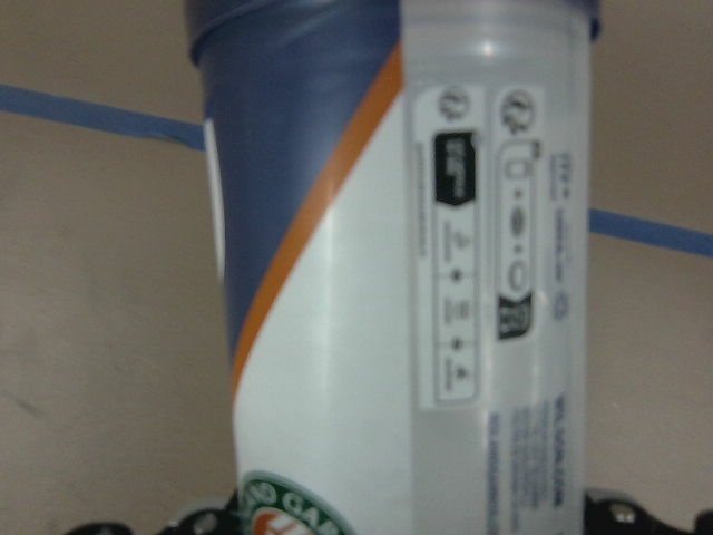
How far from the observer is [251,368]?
0.276 ft

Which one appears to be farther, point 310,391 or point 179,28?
point 179,28

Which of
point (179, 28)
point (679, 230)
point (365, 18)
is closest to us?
point (365, 18)

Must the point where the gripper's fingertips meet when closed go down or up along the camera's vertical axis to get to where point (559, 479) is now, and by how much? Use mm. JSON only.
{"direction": "up", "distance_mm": 20}

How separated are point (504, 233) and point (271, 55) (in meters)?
0.04

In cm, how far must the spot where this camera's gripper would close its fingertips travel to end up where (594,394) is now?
11.8

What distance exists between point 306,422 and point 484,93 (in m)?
0.06

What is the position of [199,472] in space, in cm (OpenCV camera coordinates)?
(-7.0, 9.0, 22.9)

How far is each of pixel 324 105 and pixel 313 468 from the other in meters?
0.06

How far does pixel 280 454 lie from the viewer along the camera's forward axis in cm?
8.5

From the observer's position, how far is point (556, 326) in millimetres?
83

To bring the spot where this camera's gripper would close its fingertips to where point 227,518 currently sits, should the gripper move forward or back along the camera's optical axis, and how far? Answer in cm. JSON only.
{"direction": "back", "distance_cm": 5.2}

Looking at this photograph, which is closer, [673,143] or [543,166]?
[543,166]

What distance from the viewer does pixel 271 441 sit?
85 millimetres

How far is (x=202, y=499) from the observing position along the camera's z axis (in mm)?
230

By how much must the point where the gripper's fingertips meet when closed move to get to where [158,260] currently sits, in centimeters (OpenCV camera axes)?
(-9.5, -6.1, 5.4)

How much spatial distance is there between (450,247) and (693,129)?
200 mm

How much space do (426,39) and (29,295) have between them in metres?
0.21

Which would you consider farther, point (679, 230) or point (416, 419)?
point (679, 230)

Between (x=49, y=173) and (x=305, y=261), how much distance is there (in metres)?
0.18

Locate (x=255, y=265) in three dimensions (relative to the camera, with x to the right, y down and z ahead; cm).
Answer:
(-1.6, -0.1, 8.0)

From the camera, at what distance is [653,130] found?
21.6 cm

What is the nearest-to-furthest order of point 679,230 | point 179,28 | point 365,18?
1. point 365,18
2. point 179,28
3. point 679,230

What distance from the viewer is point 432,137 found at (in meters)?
0.07

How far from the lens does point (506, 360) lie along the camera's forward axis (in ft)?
0.26

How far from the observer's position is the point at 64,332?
21.6 centimetres

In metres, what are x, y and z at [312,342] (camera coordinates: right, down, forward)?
(-0.007, 0.011, 0.078)
